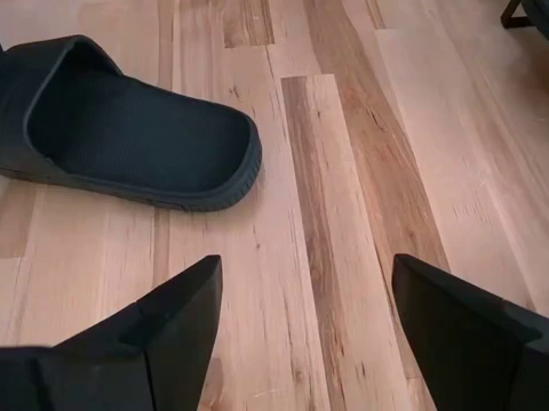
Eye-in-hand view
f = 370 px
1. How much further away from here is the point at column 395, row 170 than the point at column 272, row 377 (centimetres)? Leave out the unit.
5.8
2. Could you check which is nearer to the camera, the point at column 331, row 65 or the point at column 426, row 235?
point at column 426, row 235
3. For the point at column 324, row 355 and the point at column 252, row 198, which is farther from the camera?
point at column 252, row 198
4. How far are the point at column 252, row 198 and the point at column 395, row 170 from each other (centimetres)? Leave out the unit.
10.4
